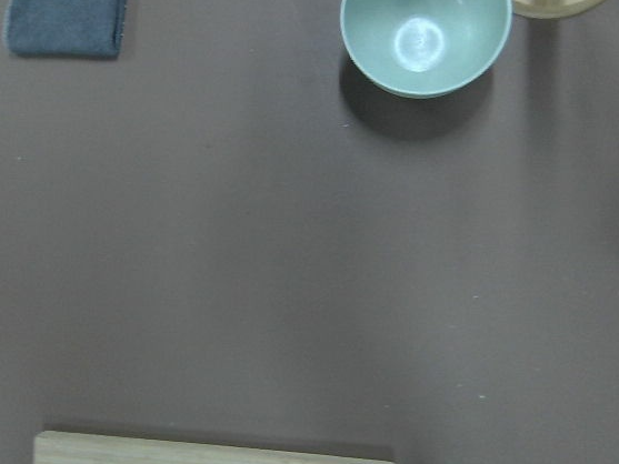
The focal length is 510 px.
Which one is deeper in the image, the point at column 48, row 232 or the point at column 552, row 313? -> The point at column 48, row 232.
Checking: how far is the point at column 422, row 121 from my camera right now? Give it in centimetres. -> 46.1 centimeters.
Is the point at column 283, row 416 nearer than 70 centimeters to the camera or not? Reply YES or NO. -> YES.
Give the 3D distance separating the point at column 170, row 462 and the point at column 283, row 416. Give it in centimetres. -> 10.8 centimeters.
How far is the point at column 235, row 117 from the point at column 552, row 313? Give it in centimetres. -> 33.2 centimeters.
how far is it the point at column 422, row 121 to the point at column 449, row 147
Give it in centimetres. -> 3.3 centimeters.
